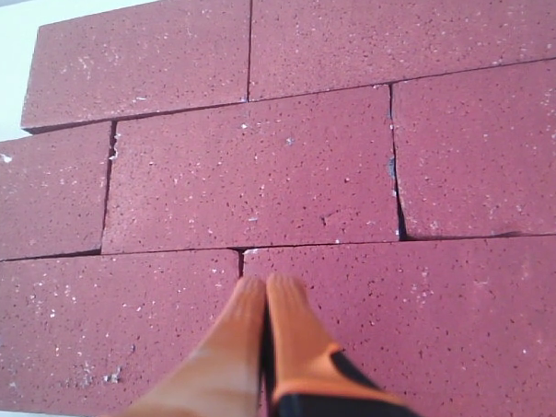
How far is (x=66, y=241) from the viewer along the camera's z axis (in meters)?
0.388

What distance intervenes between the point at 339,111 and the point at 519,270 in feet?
0.527

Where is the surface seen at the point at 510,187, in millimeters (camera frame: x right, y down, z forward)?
(148, -14, 294)

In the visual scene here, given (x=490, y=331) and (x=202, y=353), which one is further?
(x=490, y=331)

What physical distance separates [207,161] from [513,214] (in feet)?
0.730

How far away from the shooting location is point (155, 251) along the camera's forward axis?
36.3cm

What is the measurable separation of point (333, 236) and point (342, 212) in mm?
18

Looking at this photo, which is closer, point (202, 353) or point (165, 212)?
point (202, 353)

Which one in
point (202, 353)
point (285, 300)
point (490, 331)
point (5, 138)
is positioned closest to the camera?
point (202, 353)

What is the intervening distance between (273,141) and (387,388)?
18.9 cm

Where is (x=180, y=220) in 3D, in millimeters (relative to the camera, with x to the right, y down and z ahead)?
(-77, 9, 361)

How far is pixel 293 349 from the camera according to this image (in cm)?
8.3

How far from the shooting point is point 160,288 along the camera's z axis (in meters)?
0.352

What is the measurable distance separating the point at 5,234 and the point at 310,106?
29.5 centimetres

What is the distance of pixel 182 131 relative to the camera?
38.0cm

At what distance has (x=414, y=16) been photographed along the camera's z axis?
342 millimetres

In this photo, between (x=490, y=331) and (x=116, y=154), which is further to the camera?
(x=116, y=154)

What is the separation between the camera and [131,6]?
1.426 ft

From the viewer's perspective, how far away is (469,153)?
30.6 cm

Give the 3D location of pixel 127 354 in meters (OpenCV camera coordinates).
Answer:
(-0.113, 0.110, 0.347)

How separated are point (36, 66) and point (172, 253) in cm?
25.9

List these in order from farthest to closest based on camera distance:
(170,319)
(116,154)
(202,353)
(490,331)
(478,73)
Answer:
(116,154) → (170,319) → (478,73) → (490,331) → (202,353)

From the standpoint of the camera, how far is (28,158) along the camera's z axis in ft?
1.392
